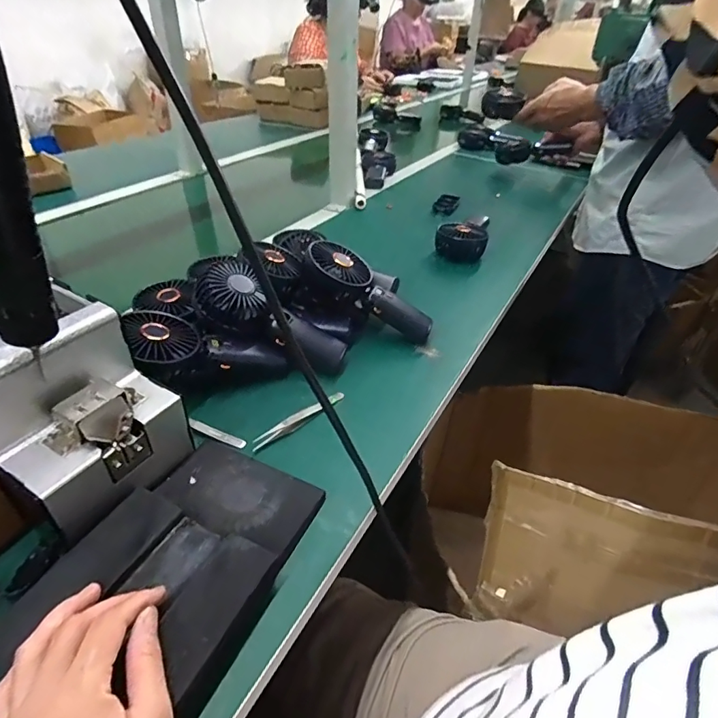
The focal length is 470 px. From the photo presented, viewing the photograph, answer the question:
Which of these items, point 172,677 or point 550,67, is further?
point 550,67

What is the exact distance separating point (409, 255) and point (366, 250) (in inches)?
3.64

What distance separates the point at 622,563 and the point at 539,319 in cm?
110.0

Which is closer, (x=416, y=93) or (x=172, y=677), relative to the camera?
(x=172, y=677)

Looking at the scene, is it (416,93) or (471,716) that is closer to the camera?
(471,716)

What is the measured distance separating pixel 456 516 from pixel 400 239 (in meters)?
0.714

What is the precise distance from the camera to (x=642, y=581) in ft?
1.690

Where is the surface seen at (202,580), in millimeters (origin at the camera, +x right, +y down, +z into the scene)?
(-108, 153, 322)

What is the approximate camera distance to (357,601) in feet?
1.957

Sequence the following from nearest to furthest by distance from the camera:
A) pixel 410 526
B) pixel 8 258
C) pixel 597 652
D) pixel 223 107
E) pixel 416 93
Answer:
pixel 597 652 → pixel 8 258 → pixel 410 526 → pixel 223 107 → pixel 416 93

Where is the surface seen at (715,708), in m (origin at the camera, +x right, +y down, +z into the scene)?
(0.135, 0.132, 0.176)

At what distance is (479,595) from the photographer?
62.4 centimetres

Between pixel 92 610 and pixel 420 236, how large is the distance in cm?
85.8

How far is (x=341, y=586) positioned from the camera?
0.608 m

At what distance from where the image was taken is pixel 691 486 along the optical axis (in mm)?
991

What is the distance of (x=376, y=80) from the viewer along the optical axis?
202.7cm

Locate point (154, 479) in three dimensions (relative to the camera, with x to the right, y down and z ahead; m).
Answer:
(-0.181, 0.107, 0.412)

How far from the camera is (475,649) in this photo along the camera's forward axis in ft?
1.606

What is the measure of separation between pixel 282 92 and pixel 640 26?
1042 millimetres

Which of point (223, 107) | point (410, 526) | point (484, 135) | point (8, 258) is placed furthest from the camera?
point (223, 107)

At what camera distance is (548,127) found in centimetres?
90.0

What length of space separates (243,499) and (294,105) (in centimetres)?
151.2

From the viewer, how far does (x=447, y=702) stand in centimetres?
37.7
